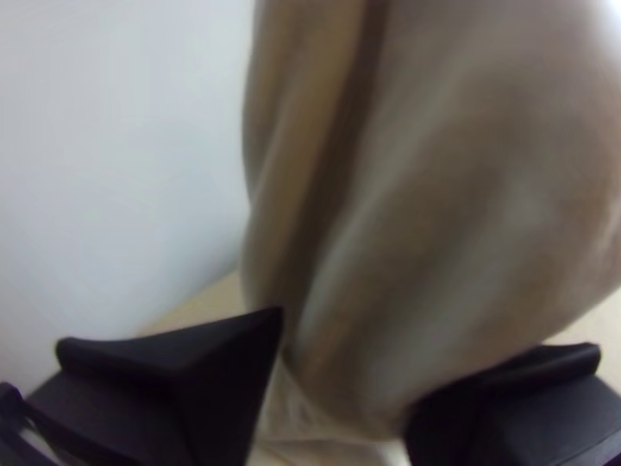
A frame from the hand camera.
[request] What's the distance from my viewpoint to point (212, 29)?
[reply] 18.7 inches
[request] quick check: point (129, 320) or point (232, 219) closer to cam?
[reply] Point (129, 320)
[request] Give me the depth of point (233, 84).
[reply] 21.0 inches
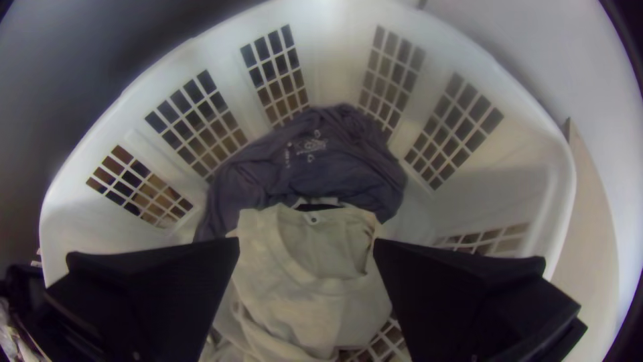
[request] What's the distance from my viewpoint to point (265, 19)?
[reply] 9.4 inches
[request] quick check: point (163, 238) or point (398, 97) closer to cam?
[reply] Point (398, 97)
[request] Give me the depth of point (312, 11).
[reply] 9.9 inches
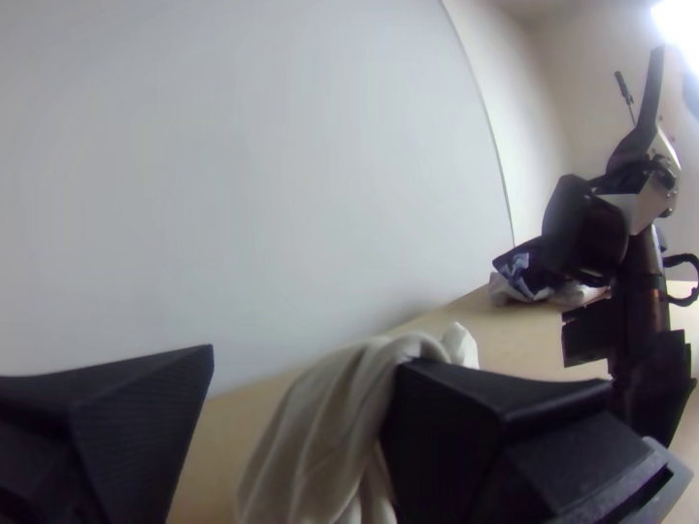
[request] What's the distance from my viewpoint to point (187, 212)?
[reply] 22.7 inches
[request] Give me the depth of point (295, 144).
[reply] 27.4 inches
